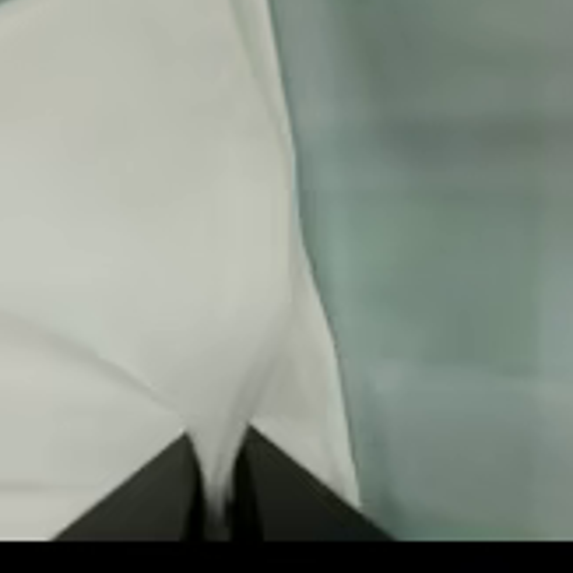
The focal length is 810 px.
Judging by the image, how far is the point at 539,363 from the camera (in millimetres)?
177

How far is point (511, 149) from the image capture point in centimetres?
15.9

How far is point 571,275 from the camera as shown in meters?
0.165

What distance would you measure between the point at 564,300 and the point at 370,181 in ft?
0.150

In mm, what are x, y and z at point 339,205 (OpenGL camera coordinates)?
(12, 18, -181)

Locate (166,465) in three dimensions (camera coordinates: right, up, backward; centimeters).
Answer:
(-2.4, -3.7, -16.4)

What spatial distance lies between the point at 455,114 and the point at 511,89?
0.011 m

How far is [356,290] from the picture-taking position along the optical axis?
18.9 cm

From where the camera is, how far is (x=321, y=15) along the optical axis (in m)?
0.164

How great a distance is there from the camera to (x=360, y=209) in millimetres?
178

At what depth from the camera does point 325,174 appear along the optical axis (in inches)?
7.05

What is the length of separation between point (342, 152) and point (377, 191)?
11 mm

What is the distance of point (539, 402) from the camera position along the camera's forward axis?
18.1 cm

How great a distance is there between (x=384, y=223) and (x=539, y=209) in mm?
32

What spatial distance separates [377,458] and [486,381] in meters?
0.039

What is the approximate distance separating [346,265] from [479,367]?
0.037 metres

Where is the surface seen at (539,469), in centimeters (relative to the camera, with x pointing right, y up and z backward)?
(5.7, -4.2, -18.9)

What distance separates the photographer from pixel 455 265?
17.5 centimetres
